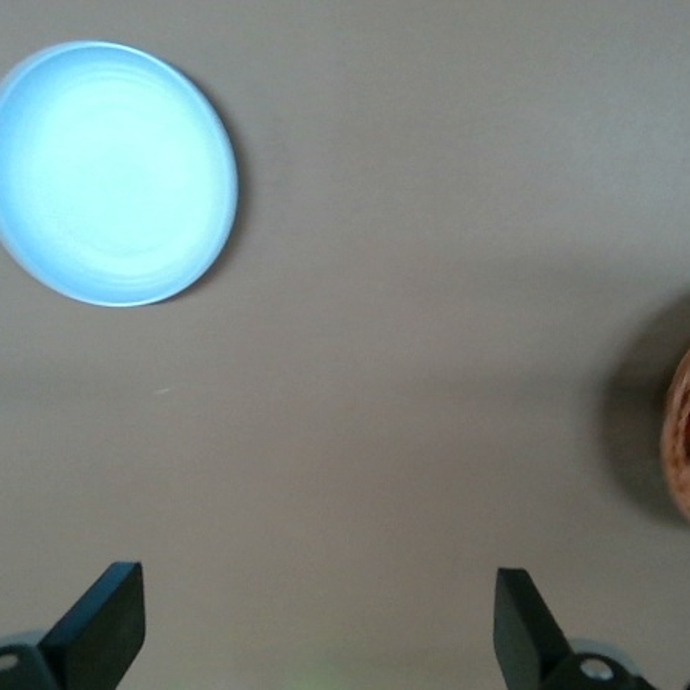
Query: How far is the pale blue plate near (108, 165) from the end of the gripper fingers, in inches?
Result: 17.2in
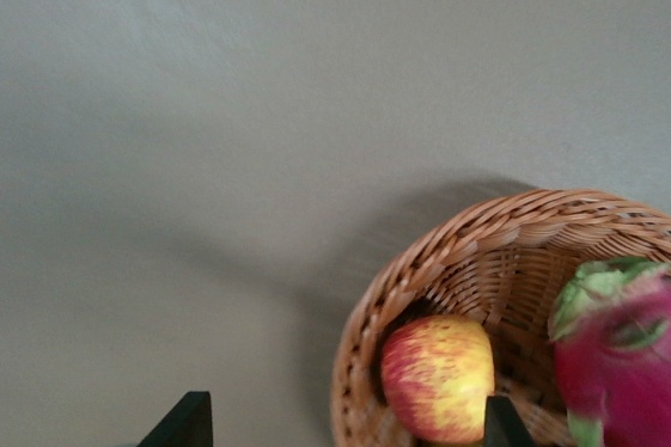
Query: How far is the wicker basket near (495, 265) from the end of the gripper fingers, in inches?
Result: 6.5in
